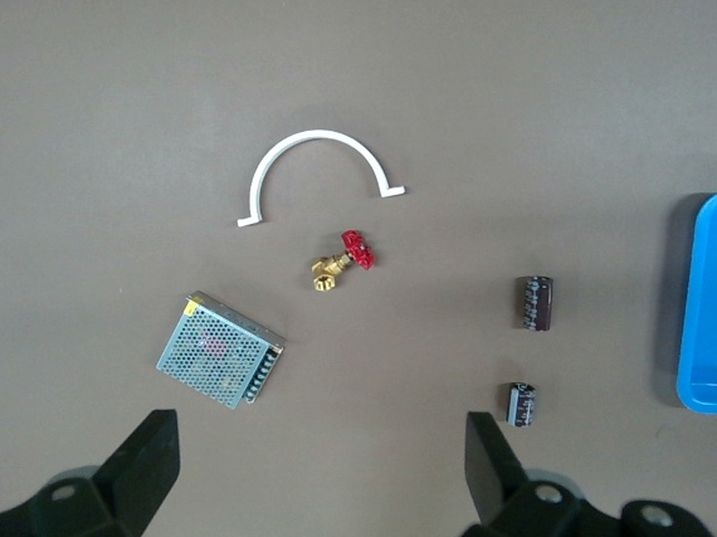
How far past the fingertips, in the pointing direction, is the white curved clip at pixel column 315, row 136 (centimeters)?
~41.6 centimeters.

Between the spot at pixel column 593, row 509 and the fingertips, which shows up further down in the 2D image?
The spot at pixel column 593, row 509.

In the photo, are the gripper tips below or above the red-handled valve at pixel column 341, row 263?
Below.

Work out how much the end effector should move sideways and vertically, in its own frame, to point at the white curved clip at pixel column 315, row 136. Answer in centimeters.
3.4 centimeters to the left, then 16.3 centimeters up.

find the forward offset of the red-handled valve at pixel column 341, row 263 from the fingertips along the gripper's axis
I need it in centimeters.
~40.9 centimeters.

